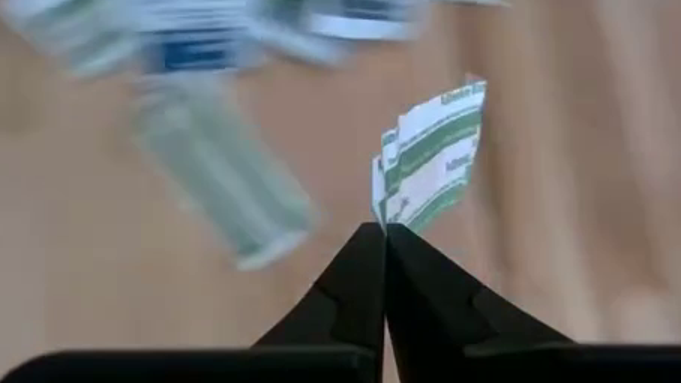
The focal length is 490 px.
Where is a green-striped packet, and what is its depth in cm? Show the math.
Position in the image: (201, 143)
Endpoints: (158, 87), (289, 251)
Span in pixels = √((289 − 158)² + (251 − 87)²) = 210 px
Physical span ≈ 8.9 cm
Distance from the camera = focal length × physical span ÷ span in pixels = 490 × 8.9 ÷ 210 = 20.8 cm
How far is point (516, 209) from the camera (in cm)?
22.7
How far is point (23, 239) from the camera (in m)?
0.185
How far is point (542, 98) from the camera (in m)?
0.241
